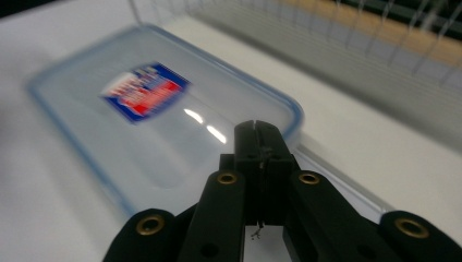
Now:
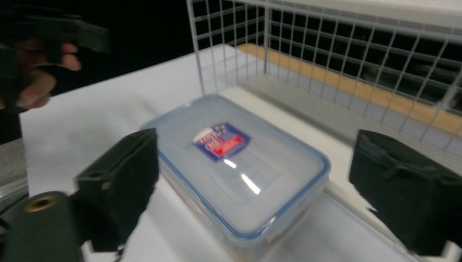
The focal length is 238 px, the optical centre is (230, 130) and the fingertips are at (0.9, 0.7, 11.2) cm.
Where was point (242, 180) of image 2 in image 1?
[174, 146]
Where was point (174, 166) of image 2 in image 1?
[71, 133]
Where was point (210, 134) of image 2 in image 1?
[129, 82]
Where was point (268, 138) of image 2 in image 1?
[218, 81]
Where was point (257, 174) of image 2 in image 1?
[199, 134]
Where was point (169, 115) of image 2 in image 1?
[74, 56]
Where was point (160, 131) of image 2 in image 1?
[58, 81]
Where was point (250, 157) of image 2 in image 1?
[188, 112]
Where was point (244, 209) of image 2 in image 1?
[174, 192]
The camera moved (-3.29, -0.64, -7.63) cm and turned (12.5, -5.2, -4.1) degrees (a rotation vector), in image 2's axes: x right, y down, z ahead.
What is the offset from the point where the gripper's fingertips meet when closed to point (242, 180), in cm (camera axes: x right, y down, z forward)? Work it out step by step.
Match in image 1: (174, 146)
Lens distortion: small
With the camera's turn undone = (174, 146) rotated by (-12.5, 5.2, 4.1) degrees = (192, 196)
Shift in x = 192 − 242 = -50 px
Pixels from centre = 192 − 230 = -38 px
Depth = (focal length × move right − pixels from centre × move ahead) / shift = (238 × (-3.29) − (-38) × (-7.63)) / (-50) = (-783.02 − 289.94) / (-50) = -1072.96 / (-50) = 21.5 cm
Right of the camera = (x − centre x) × depth / focal length = (242 − 230) × 21.5 / 238 = 1.1 cm
Down from the camera = (y − centre y) × depth / focal length = (180 − 130) × 21.5 / 238 = 4.5 cm
From the fingertips = (right, down, depth) − fingertips = (1.1, 4.5, 21.5) − (0.9, 0.7, 11.2) = (0.2, 3.8, 10.3) cm
Between the fingers? no
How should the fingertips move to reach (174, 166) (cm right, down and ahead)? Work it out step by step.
Match in image 1: (71, 133)
Lens distortion: small
With the camera's turn undone = (71, 133) rotated by (-12.5, 5.2, 4.1) degrees = (96, 174)
Shift in x = 96 − 174 = -78 px
Pixels from centre = 96 − 230 = -134 px
Depth = (focal length × move right − pixels from centre × move ahead) / shift = (238 × (-3.29) − (-134) × (-7.63)) / (-78) = (-783.02 − 1022.42) / (-78) = -1805.44 / (-78) = 23.1 cm
Right of the camera = (x − centre x) × depth / focal length = (174 − 230) × 23.1 / 238 = -5.4 cm
Down from the camera = (y − centre y) × depth / focal length = (166 − 130) × 23.1 / 238 = 3.5 cm
From the fingertips = (right, down, depth) − fingertips = (-5.4, 3.5, 23.1) − (0.9, 0.7, 11.2) = (-6.3, 2.8, 11.9) cm
Between the fingers? no
